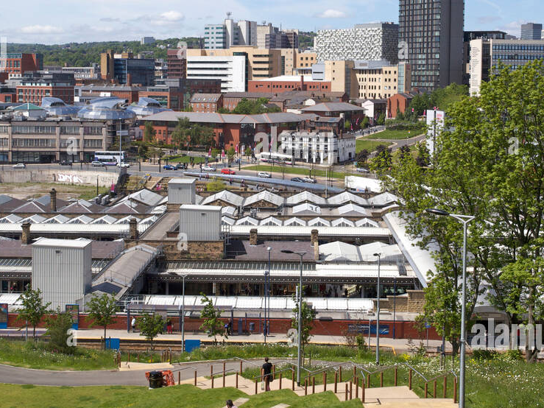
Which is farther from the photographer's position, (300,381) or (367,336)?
(367,336)

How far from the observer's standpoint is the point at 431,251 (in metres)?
36.0

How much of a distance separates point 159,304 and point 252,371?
12.9 m

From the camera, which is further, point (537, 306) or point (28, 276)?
point (28, 276)

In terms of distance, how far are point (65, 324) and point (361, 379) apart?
1425 centimetres

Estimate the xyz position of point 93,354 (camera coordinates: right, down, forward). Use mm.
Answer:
(-7578, 6378, 33366)

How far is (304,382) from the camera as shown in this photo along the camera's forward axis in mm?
25727

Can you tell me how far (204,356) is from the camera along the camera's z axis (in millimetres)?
32132

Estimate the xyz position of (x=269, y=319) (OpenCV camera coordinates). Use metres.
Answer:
(-0.10, 5.72, 38.55)

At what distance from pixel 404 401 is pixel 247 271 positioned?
23.4 m

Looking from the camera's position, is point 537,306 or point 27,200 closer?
point 537,306

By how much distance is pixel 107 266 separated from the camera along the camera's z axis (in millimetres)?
43520

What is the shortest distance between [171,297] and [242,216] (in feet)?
66.8

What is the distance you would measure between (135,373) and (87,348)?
5510mm

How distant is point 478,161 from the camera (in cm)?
2682

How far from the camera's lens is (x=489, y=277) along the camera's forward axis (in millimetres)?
27024

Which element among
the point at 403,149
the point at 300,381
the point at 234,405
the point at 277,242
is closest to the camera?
the point at 234,405

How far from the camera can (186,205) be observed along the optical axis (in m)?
52.0

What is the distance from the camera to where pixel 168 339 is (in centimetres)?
3714

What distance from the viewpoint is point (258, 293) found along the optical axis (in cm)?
4389

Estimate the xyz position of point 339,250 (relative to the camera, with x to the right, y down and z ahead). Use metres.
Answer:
(4.37, 3.01, 50.04)

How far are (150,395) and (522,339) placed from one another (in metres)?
17.5

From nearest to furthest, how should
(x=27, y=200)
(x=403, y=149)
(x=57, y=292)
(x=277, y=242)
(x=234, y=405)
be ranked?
(x=234, y=405)
(x=403, y=149)
(x=57, y=292)
(x=277, y=242)
(x=27, y=200)
